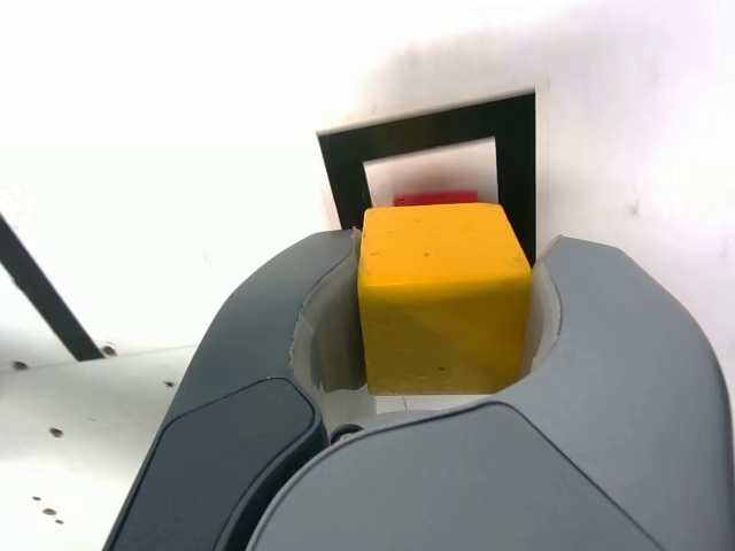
Prompt: From where the camera sits, does pixel [169, 325] lie nearer than pixel [597, 238]?
1. No
2. Yes
Response: 1

Prompt: From this vantage point, how far off is pixel [99, 524]?
1. 21.8 cm
2. 12.0 cm
3. 39.6 cm
Response: 3

Prompt: I want the one farther from the camera, pixel [75, 465] or pixel [122, 281].
1. pixel [122, 281]
2. pixel [75, 465]
Response: 2

Prompt: Let me know how far beyond pixel [372, 48] pixel [697, 206] sits along the viewing direction.
1. 5.8 cm
2. 16.1 cm
3. 3.5 cm
4. 9.7 cm
Response: 3

Prompt: Distance from pixel [697, 206] to pixel [99, 524]?
1. 50.7 cm
2. 25.6 cm
3. 12.9 cm
4. 6.5 cm
Response: 1

